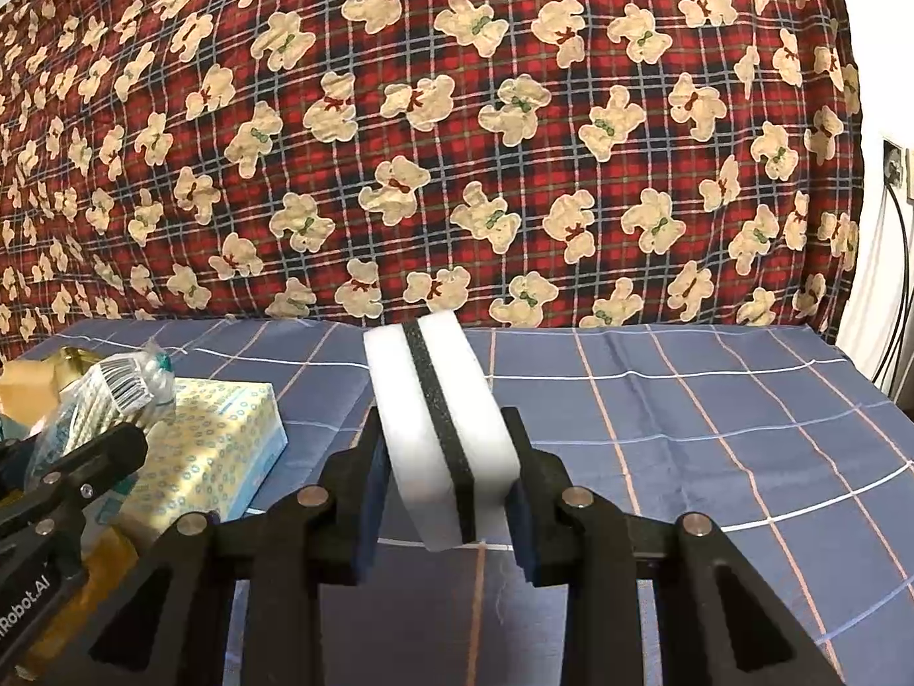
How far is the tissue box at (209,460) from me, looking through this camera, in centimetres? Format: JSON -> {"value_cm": 17.4}
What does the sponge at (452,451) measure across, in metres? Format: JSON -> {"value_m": 0.027}
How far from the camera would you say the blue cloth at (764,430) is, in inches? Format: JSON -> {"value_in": 9.3}
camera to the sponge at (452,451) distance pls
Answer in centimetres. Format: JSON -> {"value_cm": 8.4}
